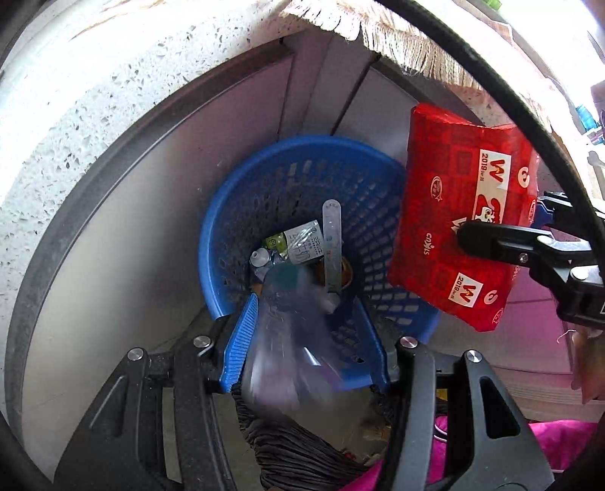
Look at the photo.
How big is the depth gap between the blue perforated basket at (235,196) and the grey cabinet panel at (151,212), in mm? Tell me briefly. Around 70 mm, I think.
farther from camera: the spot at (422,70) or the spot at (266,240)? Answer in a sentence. The spot at (266,240) is the farther one.
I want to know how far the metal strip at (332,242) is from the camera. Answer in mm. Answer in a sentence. Its depth is about 374 mm.
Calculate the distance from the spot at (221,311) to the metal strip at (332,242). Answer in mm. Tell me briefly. ~237 mm
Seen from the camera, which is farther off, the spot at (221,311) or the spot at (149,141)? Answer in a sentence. That would be the spot at (221,311).
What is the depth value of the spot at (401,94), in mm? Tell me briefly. Maybe 171 mm.
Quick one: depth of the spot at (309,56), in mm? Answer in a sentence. I'd say 167 mm.
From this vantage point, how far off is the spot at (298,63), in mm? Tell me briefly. Depth: 164 mm.
